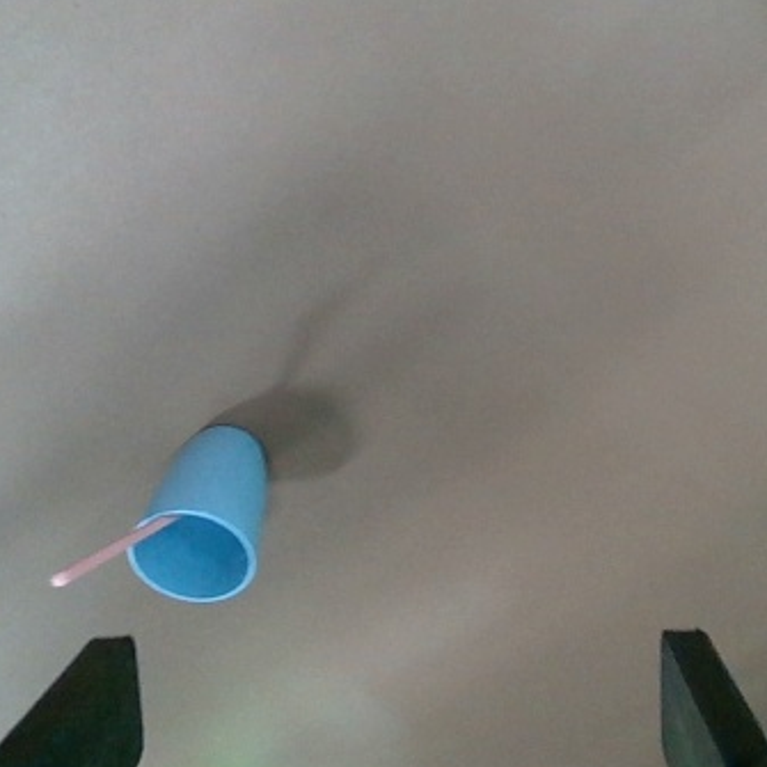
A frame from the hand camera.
To blur out the blue cup for privacy, which half of the image can stay sharp, left or right?
=> right
Which way, right or left, is the wrong direction to pan the camera to centre the blue cup?
=> right
